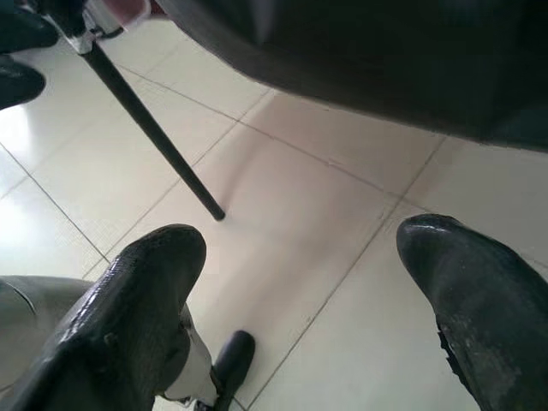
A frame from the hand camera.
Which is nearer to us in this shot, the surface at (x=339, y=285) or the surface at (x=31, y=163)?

The surface at (x=339, y=285).

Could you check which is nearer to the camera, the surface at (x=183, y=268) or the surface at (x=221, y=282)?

The surface at (x=183, y=268).

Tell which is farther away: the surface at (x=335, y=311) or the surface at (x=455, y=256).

The surface at (x=335, y=311).

